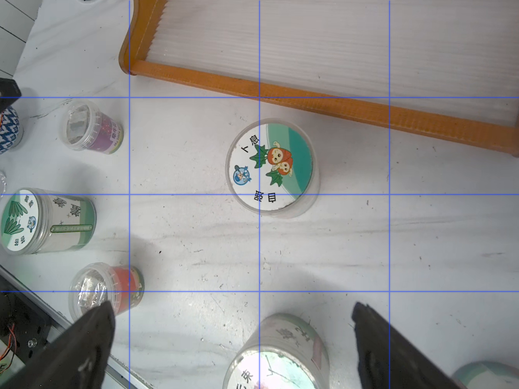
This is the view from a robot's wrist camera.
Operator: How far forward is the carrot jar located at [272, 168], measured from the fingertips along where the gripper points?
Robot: 14.6 centimeters.
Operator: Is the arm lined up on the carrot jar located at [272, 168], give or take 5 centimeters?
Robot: Yep.
